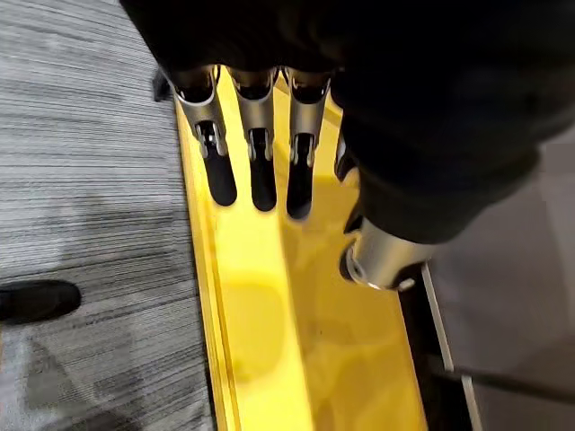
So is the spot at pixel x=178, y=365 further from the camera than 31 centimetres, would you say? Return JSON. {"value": true}
